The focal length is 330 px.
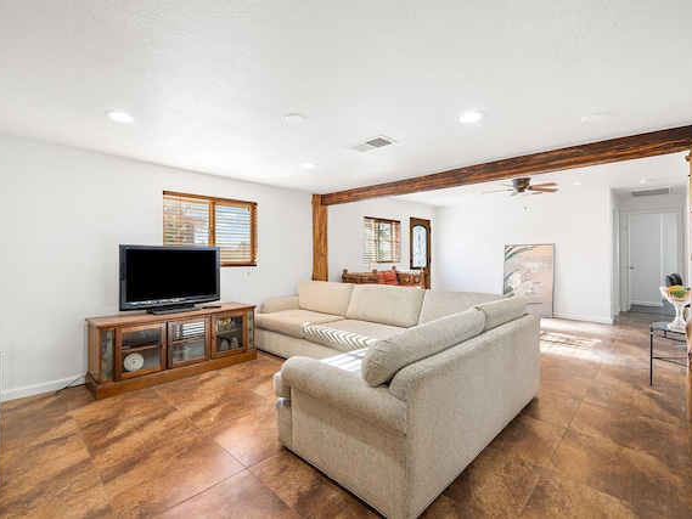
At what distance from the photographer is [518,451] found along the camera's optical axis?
2.24m

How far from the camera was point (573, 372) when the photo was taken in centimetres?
370

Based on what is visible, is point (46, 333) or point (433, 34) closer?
point (433, 34)

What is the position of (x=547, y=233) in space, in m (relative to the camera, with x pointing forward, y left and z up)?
(6.89, -4.13, 0.53)

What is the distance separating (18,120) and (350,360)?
130 inches

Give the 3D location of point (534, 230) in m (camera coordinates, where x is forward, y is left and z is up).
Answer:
(7.08, -3.97, 0.62)

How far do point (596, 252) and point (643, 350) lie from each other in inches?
94.0

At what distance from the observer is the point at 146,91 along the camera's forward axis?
85.0 inches

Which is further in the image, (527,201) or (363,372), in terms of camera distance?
(527,201)

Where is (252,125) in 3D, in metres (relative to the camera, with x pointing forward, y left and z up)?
(2.73, 0.78, 1.11)

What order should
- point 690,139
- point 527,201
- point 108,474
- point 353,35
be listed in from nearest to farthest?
1. point 353,35
2. point 108,474
3. point 690,139
4. point 527,201

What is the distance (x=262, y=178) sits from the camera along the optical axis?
14.9 feet

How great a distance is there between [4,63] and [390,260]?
6339mm

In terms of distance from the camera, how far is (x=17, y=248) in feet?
9.86

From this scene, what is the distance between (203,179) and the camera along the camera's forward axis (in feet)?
14.1

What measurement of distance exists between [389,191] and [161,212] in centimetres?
311

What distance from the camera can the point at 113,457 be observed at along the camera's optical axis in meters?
2.14

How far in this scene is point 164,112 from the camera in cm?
247

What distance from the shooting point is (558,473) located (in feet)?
6.63

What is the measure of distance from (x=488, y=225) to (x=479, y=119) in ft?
18.3

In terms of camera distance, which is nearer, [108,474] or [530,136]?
[108,474]

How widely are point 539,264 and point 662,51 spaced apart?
229 inches

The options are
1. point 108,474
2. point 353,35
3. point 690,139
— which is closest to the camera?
point 353,35
